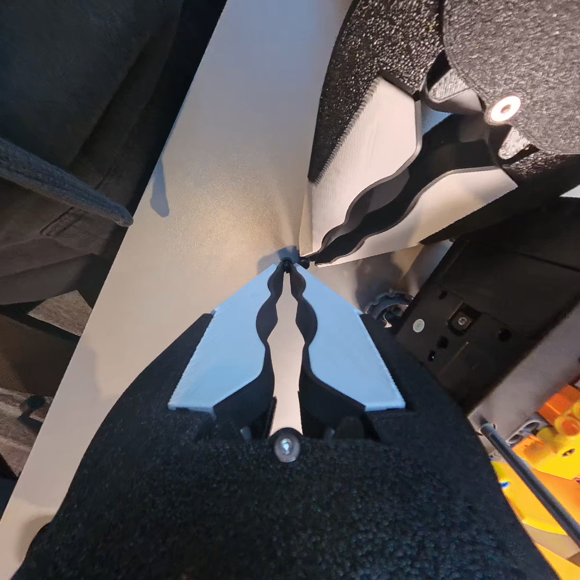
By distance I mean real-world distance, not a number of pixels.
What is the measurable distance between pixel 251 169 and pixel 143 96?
6.0 centimetres

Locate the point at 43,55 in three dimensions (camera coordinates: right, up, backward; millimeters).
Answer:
(-79, 76, -78)

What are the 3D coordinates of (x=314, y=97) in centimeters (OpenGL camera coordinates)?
(1.4, 10.8, -13.7)

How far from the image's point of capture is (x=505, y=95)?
6.3cm

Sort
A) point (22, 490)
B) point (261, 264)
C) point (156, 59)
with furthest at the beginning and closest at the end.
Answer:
point (22, 490) > point (261, 264) > point (156, 59)

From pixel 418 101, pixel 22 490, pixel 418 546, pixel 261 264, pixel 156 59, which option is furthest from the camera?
pixel 22 490

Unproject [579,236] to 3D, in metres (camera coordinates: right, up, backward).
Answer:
(0.092, 0.017, -0.077)

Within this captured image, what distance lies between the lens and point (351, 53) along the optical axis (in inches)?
2.58

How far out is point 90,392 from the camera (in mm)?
200

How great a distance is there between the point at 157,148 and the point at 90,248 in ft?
0.27

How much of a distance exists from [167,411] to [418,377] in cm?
7.0

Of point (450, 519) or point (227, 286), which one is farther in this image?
point (227, 286)

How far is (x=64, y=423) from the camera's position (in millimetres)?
210

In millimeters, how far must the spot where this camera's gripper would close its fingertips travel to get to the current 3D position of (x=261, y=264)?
25

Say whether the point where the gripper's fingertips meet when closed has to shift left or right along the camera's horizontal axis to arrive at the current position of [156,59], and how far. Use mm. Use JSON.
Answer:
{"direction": "left", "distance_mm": 63}

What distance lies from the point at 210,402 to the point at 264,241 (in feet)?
0.38

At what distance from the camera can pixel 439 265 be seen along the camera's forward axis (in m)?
0.13

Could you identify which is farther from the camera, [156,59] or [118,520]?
[156,59]

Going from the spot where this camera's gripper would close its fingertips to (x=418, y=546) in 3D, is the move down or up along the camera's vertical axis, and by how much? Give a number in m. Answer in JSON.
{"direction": "down", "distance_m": 0.056}

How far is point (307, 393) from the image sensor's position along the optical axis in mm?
75

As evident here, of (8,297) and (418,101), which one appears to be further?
(8,297)

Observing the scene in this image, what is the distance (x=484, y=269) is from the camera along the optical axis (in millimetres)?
105

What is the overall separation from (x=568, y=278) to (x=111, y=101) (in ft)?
0.62

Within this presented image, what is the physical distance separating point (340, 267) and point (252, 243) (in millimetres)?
62

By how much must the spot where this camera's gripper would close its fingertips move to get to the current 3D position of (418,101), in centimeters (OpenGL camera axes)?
(3.9, 4.2, 8.0)

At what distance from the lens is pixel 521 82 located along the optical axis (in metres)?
0.06

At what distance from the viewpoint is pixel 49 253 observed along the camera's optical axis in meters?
0.16
